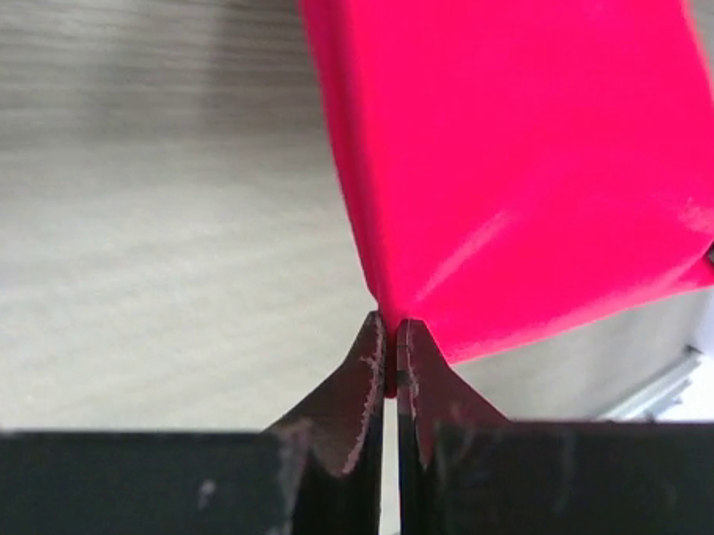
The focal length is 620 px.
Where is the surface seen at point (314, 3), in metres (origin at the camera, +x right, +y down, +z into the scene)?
(-0.012, -0.075, 0.175)

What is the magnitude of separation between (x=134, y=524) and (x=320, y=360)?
24.6cm

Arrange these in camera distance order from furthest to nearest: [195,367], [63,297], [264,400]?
[264,400]
[195,367]
[63,297]

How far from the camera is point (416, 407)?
3.47 inches

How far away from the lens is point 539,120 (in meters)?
0.21

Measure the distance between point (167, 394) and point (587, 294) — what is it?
154 mm

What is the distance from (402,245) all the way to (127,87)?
8.7cm

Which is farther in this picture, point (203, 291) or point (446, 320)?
point (203, 291)

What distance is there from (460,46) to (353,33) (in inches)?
1.56

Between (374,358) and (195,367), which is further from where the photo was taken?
(195,367)

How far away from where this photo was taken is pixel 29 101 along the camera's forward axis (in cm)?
16.0

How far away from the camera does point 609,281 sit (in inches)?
8.40

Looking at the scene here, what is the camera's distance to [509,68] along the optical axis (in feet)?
0.66

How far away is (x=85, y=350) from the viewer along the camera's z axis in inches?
7.96

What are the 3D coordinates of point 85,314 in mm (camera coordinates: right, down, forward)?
(-83, 14, 196)

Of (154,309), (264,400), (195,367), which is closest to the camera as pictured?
(154,309)

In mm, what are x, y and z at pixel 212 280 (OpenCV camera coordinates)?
(-50, 4, 220)

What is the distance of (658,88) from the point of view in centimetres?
24.0

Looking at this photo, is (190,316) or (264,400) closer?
(190,316)

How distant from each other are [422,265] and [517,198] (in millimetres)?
50

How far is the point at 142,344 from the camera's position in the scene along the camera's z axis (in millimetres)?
215

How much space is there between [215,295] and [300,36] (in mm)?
94

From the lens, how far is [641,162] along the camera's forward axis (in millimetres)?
228
